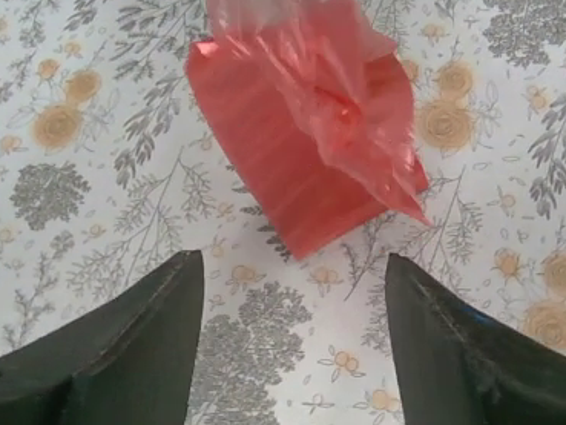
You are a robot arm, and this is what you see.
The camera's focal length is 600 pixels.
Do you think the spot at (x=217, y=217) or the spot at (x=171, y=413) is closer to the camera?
The spot at (x=171, y=413).
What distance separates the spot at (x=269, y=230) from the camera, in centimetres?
45.3 centimetres.
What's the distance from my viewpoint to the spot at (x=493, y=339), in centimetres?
9.0 centimetres.
